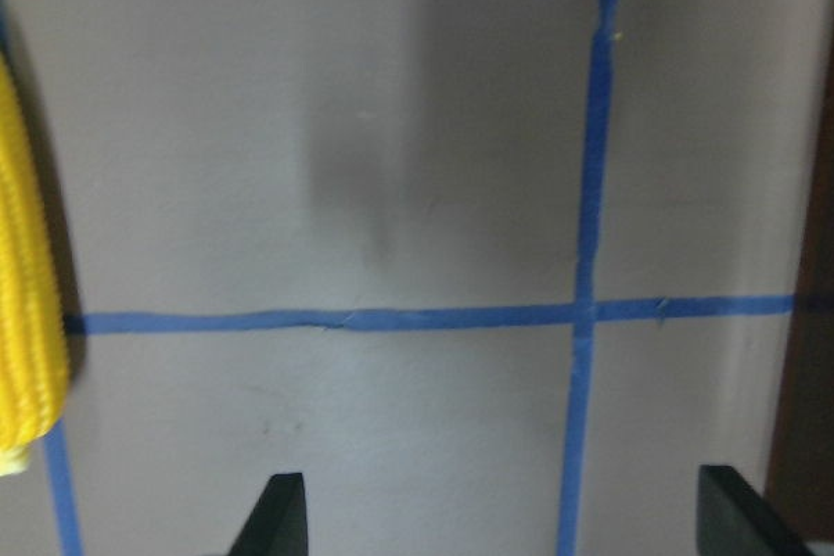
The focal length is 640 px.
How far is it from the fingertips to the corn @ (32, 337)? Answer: approx 20.6 cm
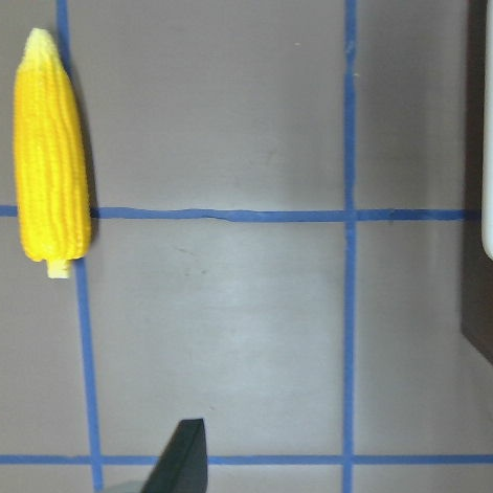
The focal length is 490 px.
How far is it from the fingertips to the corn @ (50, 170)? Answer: approx 30.8 cm
